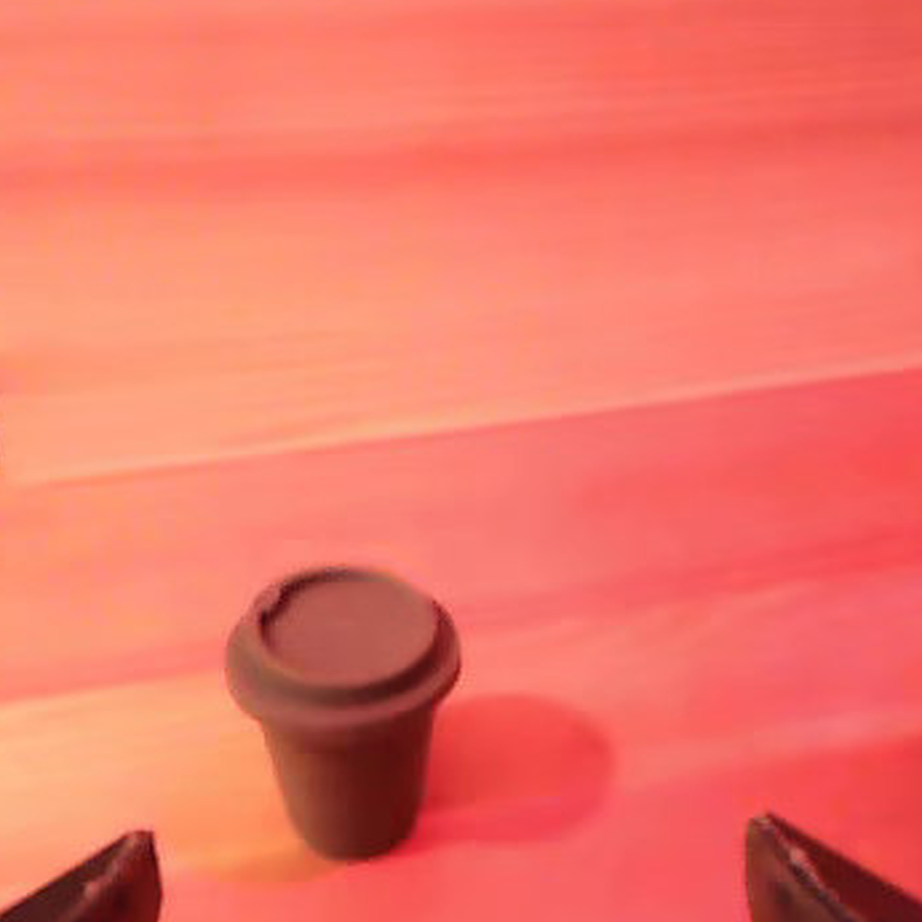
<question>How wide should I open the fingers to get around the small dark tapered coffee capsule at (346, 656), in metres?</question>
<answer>0.032 metres.</answer>
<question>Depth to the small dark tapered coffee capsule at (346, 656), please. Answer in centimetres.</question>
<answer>17.1 centimetres.</answer>
